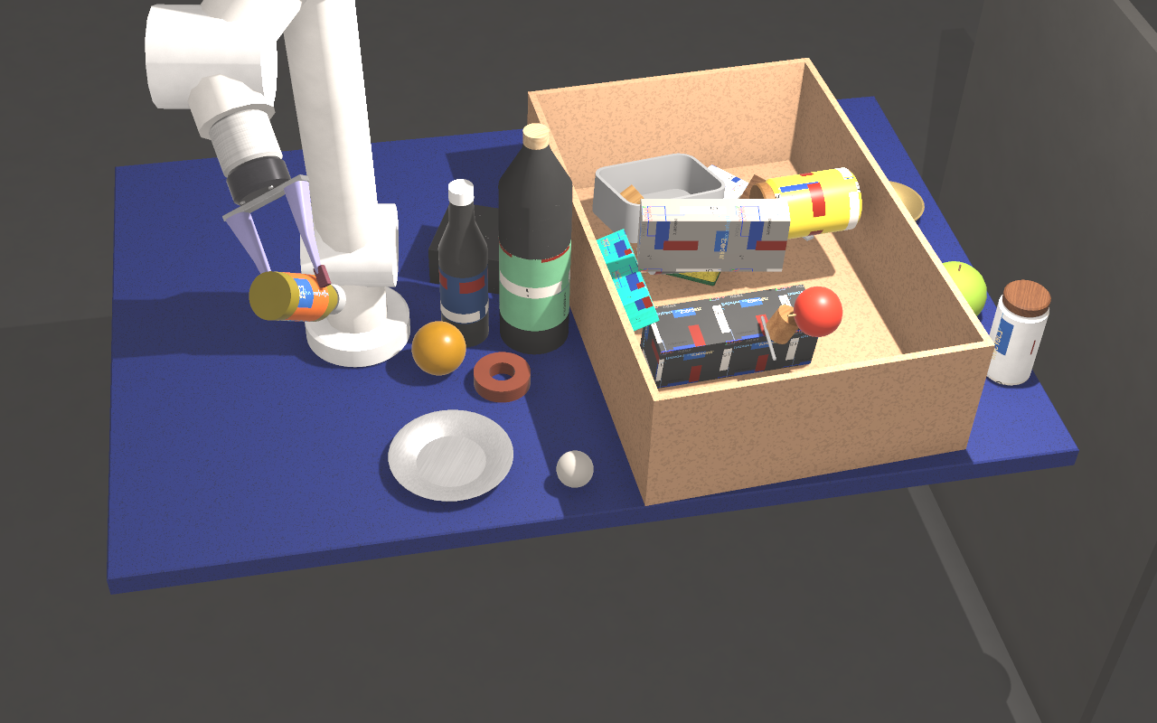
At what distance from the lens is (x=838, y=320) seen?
186.2cm

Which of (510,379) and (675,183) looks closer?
(510,379)

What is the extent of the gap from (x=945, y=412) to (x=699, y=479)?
30.0 centimetres

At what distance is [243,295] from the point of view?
2.072 m

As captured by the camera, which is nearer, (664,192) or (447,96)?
(664,192)

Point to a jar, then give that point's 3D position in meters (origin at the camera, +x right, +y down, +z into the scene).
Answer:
(1018, 331), at (0.530, -0.036, 1.918)

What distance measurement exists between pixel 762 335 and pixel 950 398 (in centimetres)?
23.9

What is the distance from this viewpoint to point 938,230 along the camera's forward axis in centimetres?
220.7

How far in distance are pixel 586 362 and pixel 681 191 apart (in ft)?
1.119

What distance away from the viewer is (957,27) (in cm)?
394.1

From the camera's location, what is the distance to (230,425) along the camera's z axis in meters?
1.902

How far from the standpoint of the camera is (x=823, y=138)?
2177 millimetres

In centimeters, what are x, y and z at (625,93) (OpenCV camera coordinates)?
(6.3, -36.4, 215.8)

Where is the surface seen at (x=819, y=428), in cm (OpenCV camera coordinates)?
(27.4, 7.7, 181.0)

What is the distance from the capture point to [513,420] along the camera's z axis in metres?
1.920

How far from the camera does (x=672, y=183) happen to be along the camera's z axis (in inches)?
86.64

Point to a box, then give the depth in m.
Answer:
(721, 338), 1.922 m

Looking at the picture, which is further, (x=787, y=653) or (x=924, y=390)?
(x=787, y=653)

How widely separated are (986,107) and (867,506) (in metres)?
0.749
